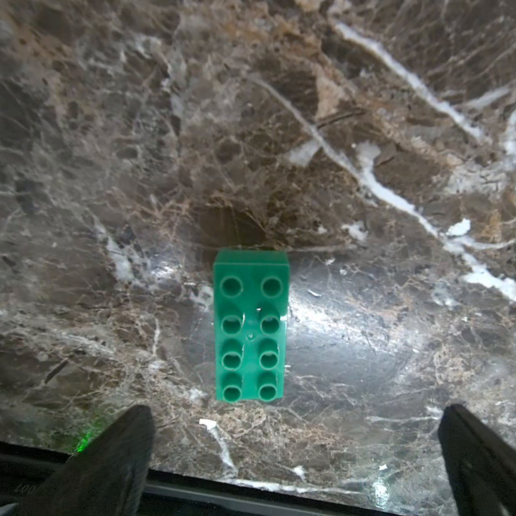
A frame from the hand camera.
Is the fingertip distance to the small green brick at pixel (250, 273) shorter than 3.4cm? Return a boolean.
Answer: False
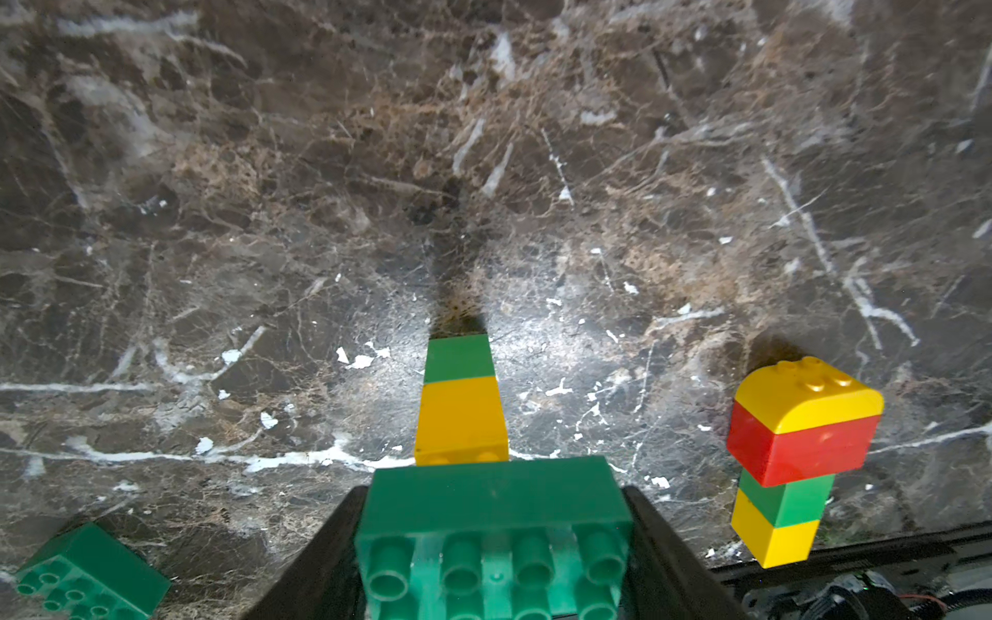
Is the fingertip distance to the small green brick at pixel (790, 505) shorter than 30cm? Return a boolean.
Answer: True
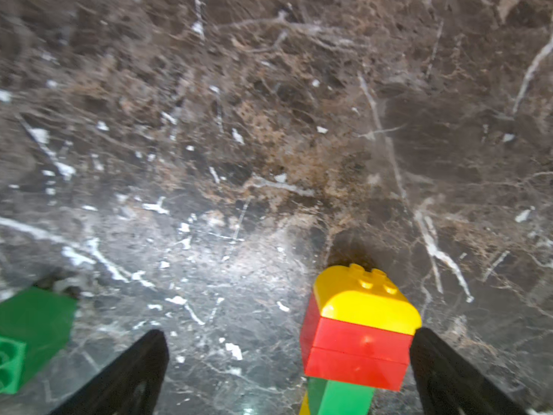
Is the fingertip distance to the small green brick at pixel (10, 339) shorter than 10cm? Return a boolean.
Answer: False
